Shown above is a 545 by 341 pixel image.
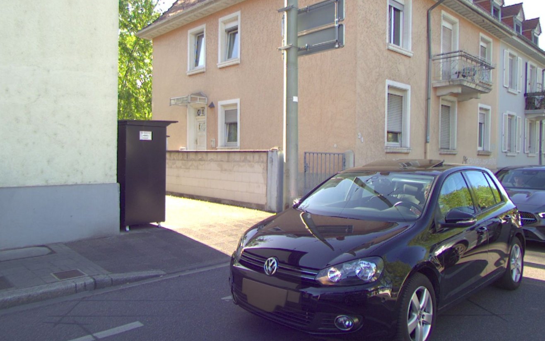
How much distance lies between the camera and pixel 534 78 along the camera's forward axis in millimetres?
26281

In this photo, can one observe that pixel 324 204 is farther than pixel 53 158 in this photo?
No

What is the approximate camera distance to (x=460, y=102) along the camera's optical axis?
59.4 ft

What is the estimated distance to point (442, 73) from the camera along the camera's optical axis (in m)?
16.7

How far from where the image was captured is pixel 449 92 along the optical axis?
16.6m

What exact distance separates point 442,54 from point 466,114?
3662 mm

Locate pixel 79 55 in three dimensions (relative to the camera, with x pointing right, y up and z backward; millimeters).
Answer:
(-3164, 1808, -6354)

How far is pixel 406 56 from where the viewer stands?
1459 centimetres

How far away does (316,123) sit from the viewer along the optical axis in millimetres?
13480

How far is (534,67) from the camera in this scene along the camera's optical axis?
26.8 m

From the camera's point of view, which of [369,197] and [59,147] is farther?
[59,147]

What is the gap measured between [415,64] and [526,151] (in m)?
14.0

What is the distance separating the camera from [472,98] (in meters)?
19.0

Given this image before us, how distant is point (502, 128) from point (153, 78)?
57.8ft

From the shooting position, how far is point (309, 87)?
13.6 meters

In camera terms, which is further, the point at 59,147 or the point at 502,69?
the point at 502,69

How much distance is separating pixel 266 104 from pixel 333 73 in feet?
9.44

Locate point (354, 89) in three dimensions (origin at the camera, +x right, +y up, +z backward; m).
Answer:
(2.38, 2.30, -12.51)

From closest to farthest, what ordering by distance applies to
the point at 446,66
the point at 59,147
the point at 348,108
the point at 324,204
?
the point at 324,204 < the point at 59,147 < the point at 348,108 < the point at 446,66

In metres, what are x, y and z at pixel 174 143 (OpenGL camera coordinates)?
(-4.64, 1.23, -19.00)

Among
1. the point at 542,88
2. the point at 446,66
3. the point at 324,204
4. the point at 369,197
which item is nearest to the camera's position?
the point at 324,204

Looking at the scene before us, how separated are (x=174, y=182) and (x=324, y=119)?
5149 millimetres

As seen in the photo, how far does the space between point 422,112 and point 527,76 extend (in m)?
13.4
